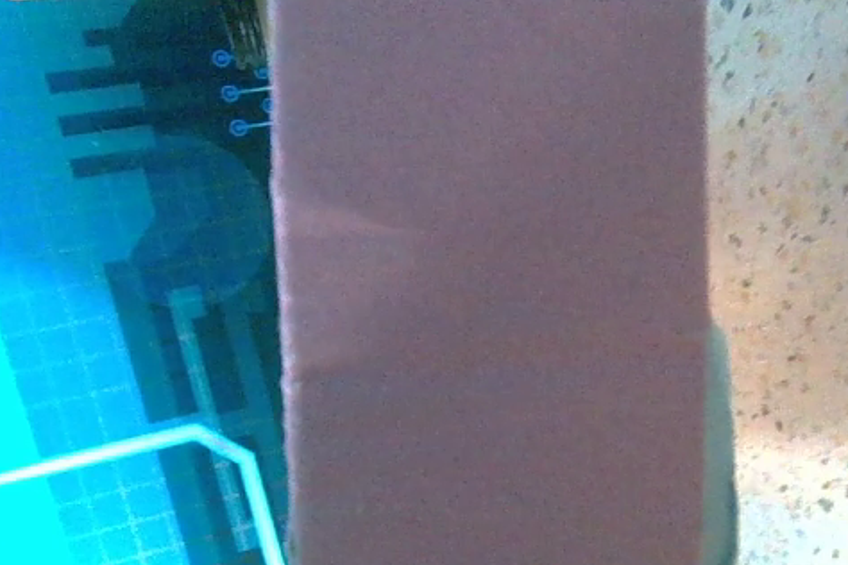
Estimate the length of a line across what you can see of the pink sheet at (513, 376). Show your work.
Real span ≈ 2.7 cm
Edges: (285, 378), (701, 375)
Span in the image = √((701 − 285)² + (378 − 375)²) = 416 px
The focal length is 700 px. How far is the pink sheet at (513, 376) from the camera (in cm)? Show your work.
Depth = focal length × real span / span in the image = 700 × 2.7 / 416 = 4.5 cm
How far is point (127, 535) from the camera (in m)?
0.747
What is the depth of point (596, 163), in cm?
4.6
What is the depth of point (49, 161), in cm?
70.4
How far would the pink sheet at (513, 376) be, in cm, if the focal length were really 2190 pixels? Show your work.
Depth = focal length × real span / span in the image = 2190 × 2.7 / 416 = 14.2 cm
